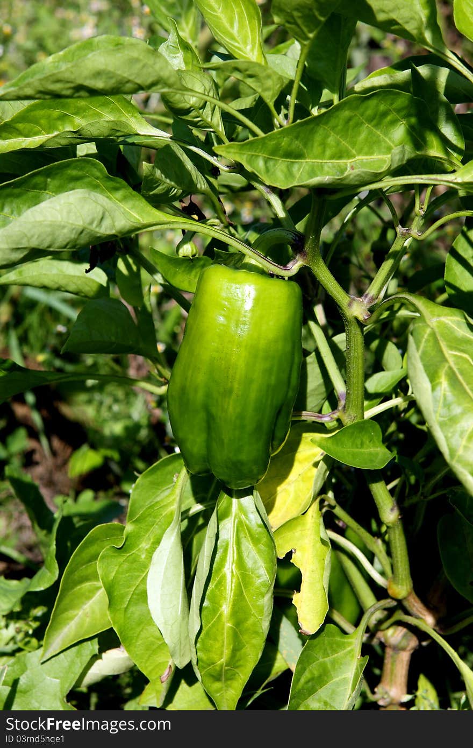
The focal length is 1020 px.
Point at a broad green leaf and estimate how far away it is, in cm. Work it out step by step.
Location: (136, 569)
Edge pixels: (149, 468), (156, 701)
Apparent span = √((156 - 149)² + (701 - 468)²) = 233 px
Physical span ≈ 12.1 cm
Depth = focal length × physical span / apparent span = 1020 × 12.1 / 233 = 53.0 cm
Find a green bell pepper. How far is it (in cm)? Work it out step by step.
Location: (237, 375)
Edge pixels: (221, 480), (250, 272)
Apparent span = √((250 - 221)² + (480 - 272)²) = 210 px
Physical span ≈ 9.9 cm
Depth = focal length × physical span / apparent span = 1020 × 9.9 / 210 = 48.1 cm
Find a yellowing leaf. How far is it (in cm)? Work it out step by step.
Location: (308, 565)
Edge pixels: (308, 508), (314, 632)
Apparent span = √((314 - 308)² + (632 - 508)²) = 124 px
Physical span ≈ 6.5 cm
Depth = focal length × physical span / apparent span = 1020 × 6.5 / 124 = 53.5 cm
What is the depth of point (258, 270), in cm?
48.0
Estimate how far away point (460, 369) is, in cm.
43.7
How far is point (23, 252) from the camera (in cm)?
42.6
